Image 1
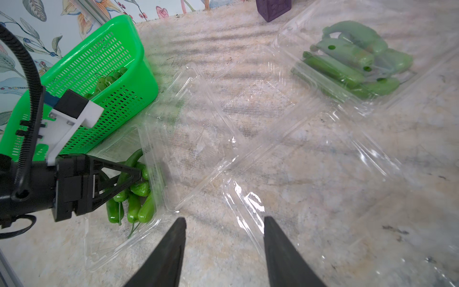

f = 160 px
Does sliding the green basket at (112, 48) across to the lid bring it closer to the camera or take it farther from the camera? Closer.
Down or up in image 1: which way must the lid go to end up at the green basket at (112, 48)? Up.
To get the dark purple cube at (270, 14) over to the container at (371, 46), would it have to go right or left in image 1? Right.
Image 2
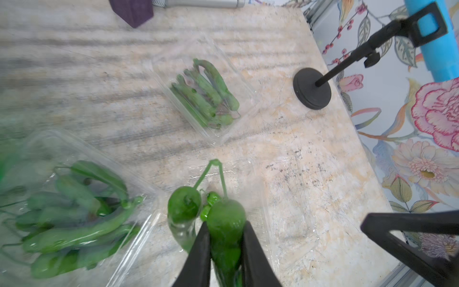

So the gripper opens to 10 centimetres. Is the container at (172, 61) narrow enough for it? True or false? False.
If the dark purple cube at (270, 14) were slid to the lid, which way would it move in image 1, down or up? Down.
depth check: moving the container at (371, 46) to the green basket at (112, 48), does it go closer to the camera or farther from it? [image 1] Farther.
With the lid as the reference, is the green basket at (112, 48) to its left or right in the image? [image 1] Left.
